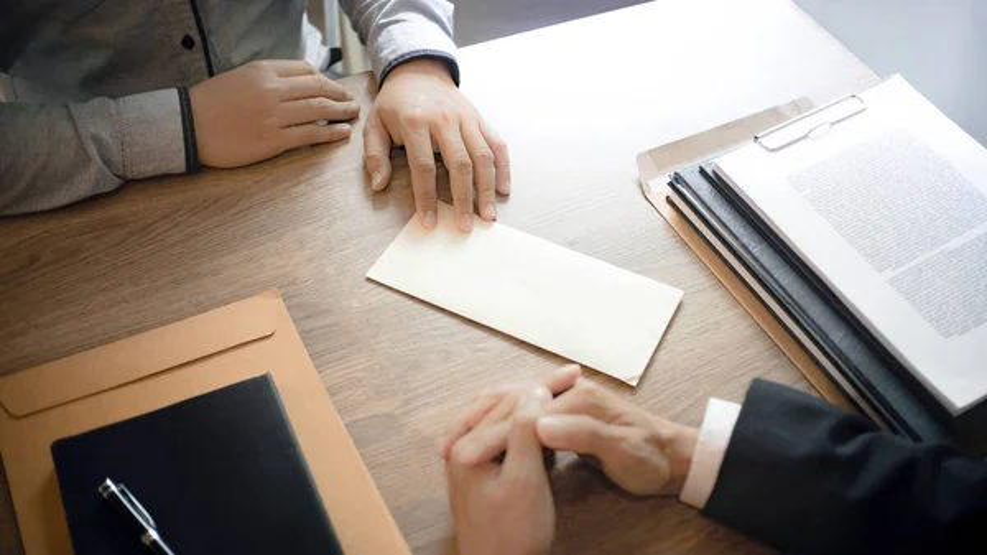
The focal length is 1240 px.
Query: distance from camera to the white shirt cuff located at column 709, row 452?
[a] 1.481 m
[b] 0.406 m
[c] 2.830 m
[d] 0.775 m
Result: d
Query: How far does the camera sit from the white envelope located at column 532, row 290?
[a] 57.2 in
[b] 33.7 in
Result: b
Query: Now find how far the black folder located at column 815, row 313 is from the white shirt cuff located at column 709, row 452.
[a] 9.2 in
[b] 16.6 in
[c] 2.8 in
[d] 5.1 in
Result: d
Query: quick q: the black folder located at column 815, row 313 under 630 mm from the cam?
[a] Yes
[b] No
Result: b
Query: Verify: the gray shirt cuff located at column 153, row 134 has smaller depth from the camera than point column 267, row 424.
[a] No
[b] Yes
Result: a
